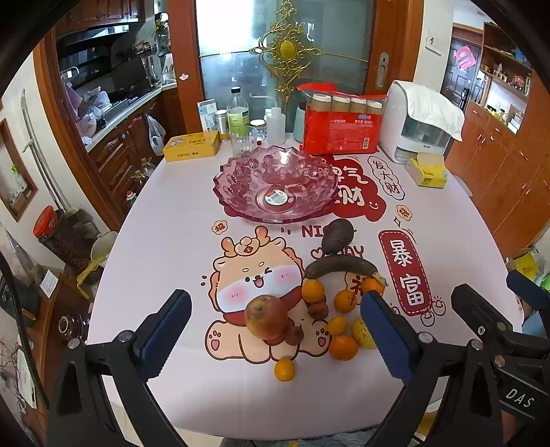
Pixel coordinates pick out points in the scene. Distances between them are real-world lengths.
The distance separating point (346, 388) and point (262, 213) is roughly 38 cm.
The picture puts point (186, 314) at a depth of 10 cm.
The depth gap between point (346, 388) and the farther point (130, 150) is 104 cm.
